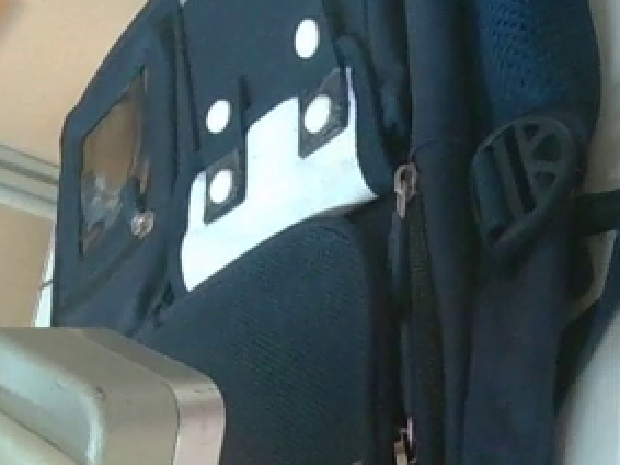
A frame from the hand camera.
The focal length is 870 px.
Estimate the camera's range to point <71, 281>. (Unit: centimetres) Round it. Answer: 48
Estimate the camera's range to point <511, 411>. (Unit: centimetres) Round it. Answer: 21
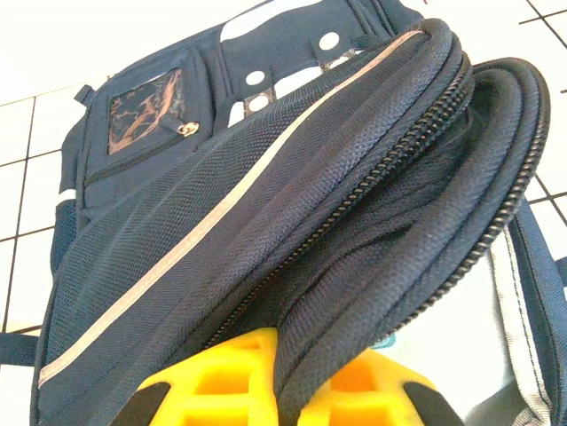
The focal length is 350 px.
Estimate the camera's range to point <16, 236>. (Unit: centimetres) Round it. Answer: 36
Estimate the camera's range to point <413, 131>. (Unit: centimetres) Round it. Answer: 7
